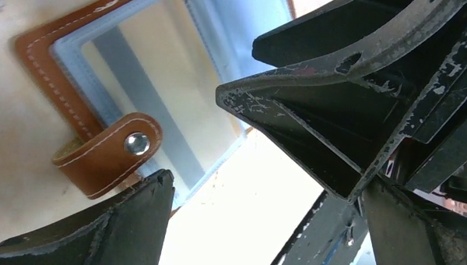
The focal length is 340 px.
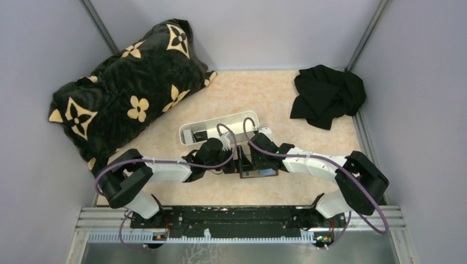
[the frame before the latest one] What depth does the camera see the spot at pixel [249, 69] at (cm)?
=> 21.3 centimetres
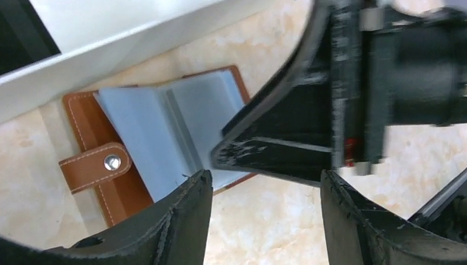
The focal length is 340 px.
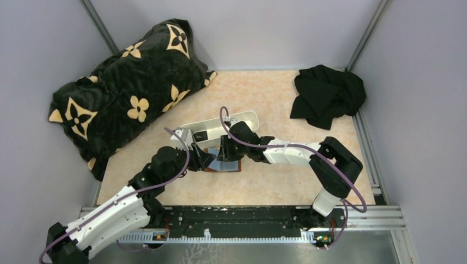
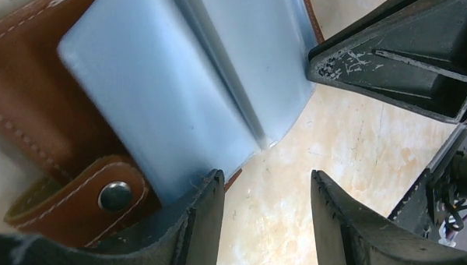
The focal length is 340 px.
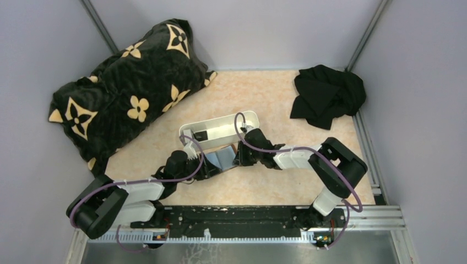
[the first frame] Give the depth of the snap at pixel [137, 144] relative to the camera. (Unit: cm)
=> 13.9 centimetres
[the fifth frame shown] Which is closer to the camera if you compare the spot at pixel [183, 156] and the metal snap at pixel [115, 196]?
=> The metal snap at pixel [115, 196]
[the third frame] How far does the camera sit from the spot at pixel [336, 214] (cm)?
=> 11.3 centimetres
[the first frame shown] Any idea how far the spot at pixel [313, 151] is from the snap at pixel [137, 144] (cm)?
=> 7.6 centimetres
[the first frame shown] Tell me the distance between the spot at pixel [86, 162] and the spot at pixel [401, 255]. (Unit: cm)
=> 11.5 centimetres
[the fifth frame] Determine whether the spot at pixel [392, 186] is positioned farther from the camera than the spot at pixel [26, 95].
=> Yes
